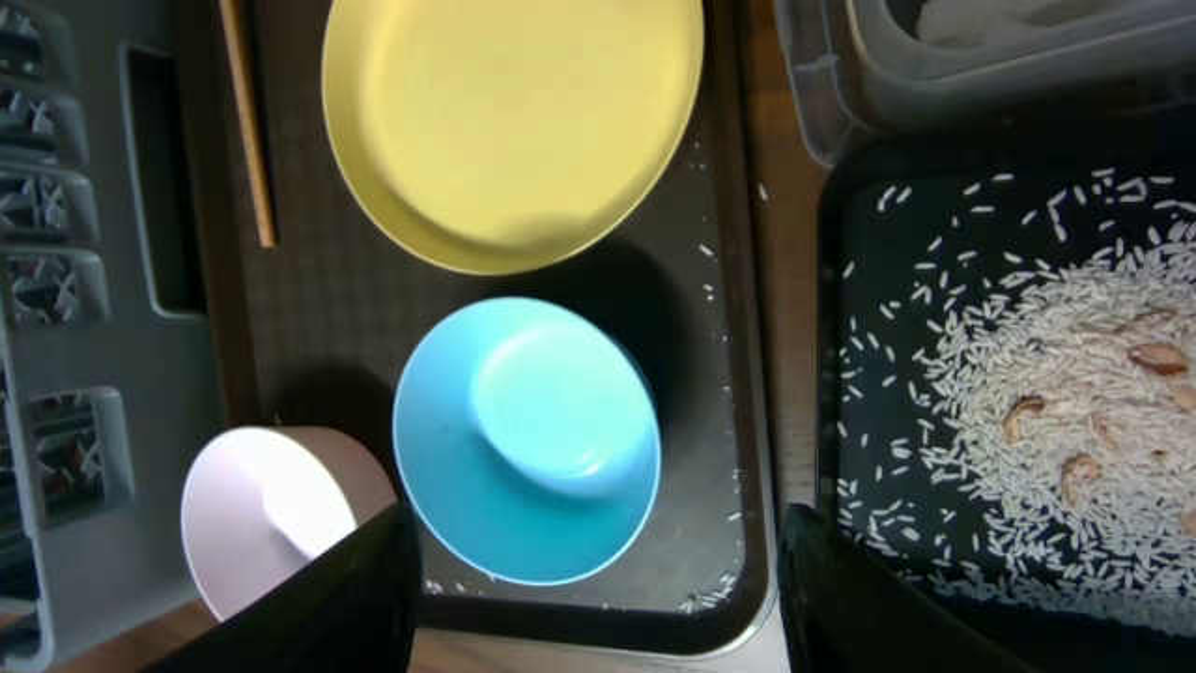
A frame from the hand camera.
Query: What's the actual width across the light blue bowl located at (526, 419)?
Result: 4.7 inches
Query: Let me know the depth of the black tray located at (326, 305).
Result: 13.0 inches
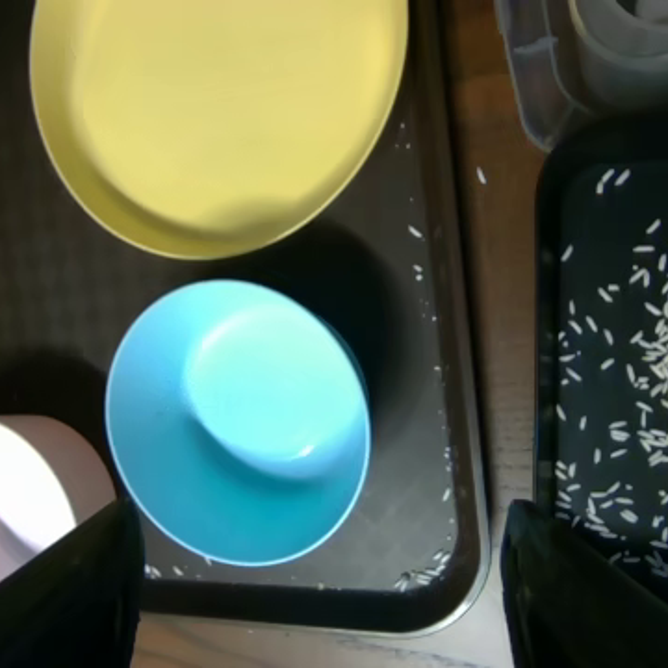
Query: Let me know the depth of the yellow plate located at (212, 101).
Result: 10.9 inches
